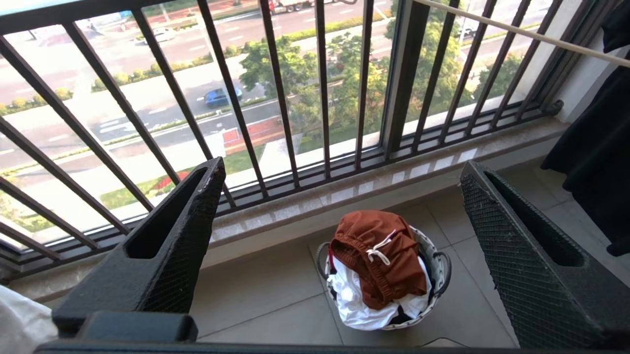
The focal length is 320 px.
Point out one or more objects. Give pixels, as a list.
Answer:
- garment [378, 260]
- laundry basket [439, 268]

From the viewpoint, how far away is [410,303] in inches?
32.16

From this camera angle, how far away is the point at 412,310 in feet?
2.674

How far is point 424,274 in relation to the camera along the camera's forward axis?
0.816 meters
